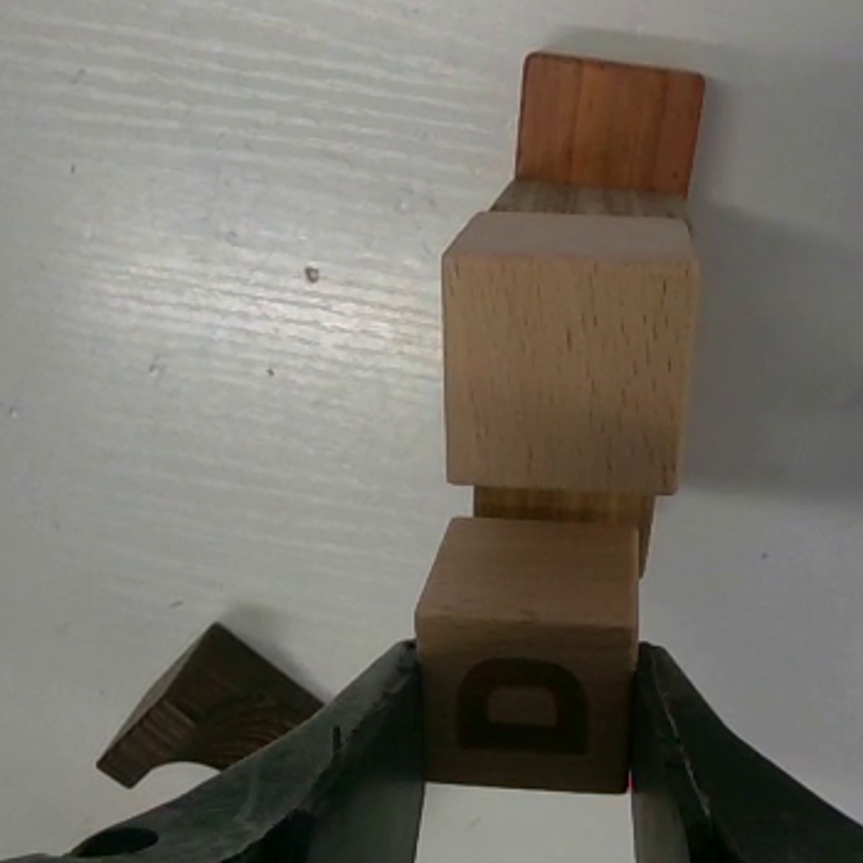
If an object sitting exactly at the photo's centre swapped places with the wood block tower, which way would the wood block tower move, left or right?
Left.

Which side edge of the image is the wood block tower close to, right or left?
Right.

